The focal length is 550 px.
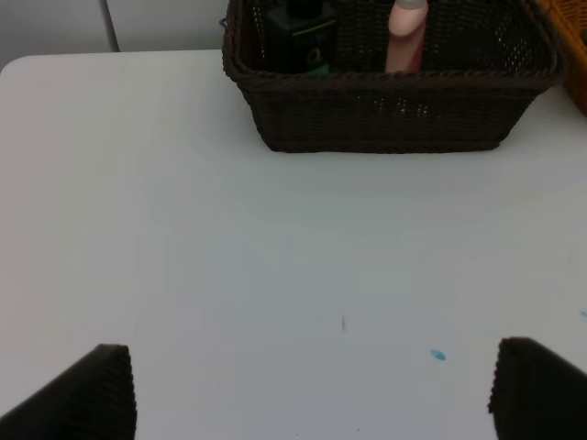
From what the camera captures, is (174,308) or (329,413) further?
(174,308)

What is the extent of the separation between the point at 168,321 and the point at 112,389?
0.332 meters

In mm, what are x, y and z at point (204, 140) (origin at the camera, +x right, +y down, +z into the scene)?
(-94, -83, 557)

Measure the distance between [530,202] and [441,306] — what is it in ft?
0.479

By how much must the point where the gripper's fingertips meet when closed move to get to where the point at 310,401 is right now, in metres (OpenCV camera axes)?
(0.006, 0.095, 0.270)

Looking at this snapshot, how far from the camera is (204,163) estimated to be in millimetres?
537

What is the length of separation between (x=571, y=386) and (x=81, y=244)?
1.462 ft

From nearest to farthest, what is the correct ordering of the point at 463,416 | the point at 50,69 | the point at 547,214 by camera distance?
the point at 463,416, the point at 547,214, the point at 50,69

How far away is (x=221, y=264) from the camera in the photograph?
464 mm

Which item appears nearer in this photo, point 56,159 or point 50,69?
point 56,159

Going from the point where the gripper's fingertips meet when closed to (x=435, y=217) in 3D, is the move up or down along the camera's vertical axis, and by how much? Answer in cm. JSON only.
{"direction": "up", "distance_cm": 3.5}

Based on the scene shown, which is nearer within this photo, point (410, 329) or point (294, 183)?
point (410, 329)

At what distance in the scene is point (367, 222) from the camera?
0.493 metres

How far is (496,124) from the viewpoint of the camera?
0.509m

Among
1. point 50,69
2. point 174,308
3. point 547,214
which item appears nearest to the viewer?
point 174,308

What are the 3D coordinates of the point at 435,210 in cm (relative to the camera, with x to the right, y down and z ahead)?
(12.4, -1.2, 50.3)

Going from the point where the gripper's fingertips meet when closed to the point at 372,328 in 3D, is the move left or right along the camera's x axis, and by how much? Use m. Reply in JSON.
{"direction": "right", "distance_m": 0.055}

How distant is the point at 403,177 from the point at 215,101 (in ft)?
0.714

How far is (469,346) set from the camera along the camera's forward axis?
0.420 m

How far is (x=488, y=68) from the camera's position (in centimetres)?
59.2

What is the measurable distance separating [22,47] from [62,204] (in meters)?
0.260

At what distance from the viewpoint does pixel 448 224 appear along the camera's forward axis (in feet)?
1.618

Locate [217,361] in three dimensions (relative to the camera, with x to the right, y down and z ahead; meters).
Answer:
(-0.059, 0.102, 0.411)

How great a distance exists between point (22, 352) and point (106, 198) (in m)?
0.154

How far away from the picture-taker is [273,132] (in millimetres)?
517

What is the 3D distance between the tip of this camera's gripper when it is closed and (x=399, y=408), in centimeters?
29.3

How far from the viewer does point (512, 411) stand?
0.373ft
